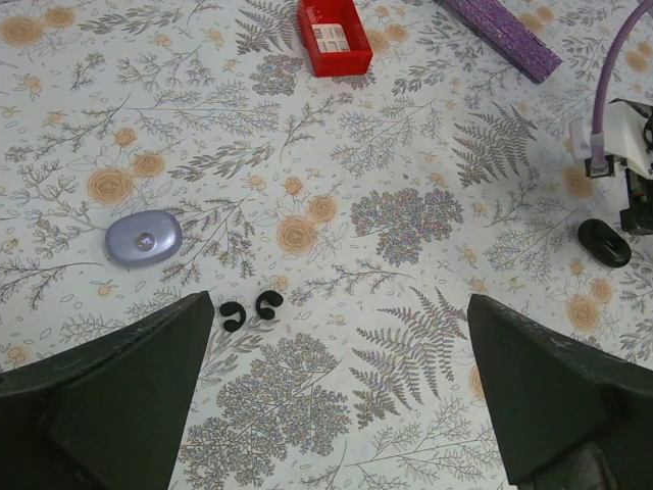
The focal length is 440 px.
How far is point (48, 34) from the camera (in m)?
0.455
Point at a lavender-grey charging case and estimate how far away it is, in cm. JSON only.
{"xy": [145, 235], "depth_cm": 37.7}
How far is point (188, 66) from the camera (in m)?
0.480
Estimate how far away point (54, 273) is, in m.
0.375
